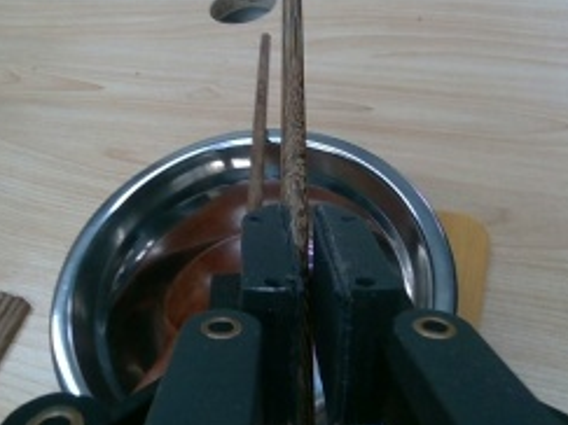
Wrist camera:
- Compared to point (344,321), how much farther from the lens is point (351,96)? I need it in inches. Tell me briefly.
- Roughly 8.5in.
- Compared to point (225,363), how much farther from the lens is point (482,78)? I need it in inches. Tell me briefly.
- Roughly 8.8in.
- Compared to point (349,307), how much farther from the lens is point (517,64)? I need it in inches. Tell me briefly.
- Roughly 8.4in.
